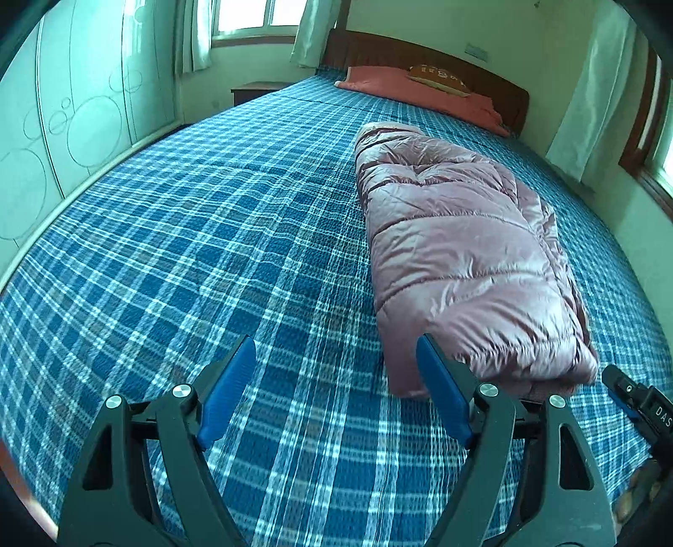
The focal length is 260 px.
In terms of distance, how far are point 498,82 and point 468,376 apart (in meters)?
1.959

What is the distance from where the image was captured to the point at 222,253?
23.6 cm

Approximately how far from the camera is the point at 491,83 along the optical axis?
3.705ft

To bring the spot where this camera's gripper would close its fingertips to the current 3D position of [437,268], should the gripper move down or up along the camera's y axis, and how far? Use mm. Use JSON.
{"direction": "up", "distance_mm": 37}

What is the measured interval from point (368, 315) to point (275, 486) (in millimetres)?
154

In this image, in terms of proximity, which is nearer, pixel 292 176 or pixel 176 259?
pixel 176 259

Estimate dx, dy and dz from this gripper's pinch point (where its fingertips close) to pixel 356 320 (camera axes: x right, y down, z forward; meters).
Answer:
(0.018, 0.005, 0.082)

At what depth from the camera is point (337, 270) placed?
0.244 metres

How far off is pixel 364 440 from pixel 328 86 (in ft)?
4.426

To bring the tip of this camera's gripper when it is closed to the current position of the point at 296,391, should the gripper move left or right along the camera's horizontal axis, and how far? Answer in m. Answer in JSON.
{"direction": "left", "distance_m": 0.026}

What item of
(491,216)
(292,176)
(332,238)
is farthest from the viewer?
(292,176)

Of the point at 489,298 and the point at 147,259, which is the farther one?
the point at 147,259

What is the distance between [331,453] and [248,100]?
5.889 ft

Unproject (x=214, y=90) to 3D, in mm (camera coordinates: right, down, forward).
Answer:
(-975, -1482, 1554)

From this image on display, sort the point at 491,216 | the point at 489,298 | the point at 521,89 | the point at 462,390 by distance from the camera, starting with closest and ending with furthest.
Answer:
the point at 462,390 < the point at 489,298 < the point at 491,216 < the point at 521,89

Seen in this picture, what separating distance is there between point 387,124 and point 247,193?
22.6cm

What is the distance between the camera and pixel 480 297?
145mm

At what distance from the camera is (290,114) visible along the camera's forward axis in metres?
0.580

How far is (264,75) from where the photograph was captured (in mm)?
1447

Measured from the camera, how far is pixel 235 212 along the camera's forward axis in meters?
0.279

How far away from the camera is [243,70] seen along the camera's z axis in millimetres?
1425

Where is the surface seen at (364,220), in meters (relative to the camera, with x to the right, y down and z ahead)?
(0.036, -0.062, 0.305)

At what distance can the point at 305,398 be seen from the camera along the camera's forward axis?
0.532 ft

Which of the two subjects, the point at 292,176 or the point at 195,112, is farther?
the point at 195,112

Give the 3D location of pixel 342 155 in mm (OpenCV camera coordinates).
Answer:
(14, -206, 424)

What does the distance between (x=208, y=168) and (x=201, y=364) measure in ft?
0.993

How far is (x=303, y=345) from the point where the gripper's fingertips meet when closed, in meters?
0.067
